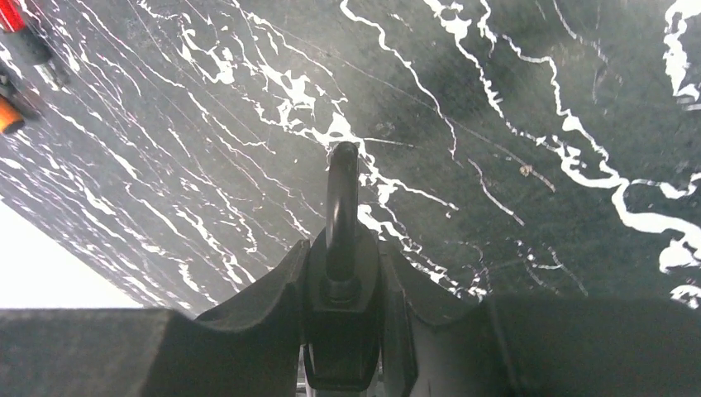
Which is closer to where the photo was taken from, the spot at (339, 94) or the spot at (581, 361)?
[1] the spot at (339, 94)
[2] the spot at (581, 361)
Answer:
[2] the spot at (581, 361)
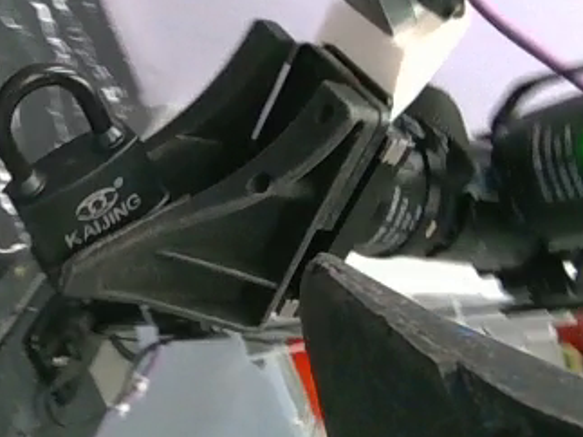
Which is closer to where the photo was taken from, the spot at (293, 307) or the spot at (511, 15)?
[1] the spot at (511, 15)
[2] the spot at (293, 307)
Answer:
[2] the spot at (293, 307)
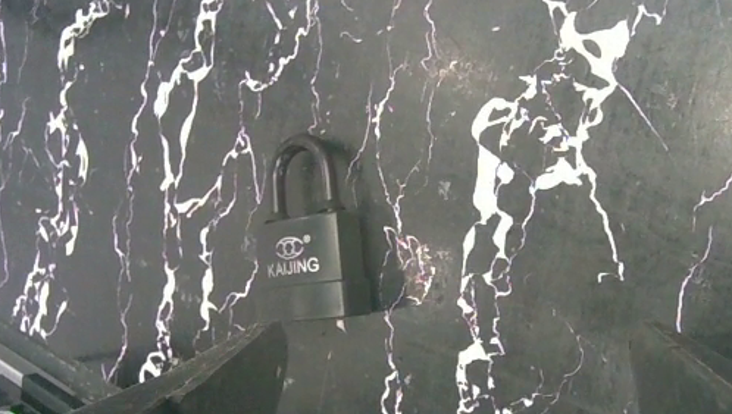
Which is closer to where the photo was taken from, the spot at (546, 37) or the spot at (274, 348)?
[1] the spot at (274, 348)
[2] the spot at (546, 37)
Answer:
[1] the spot at (274, 348)
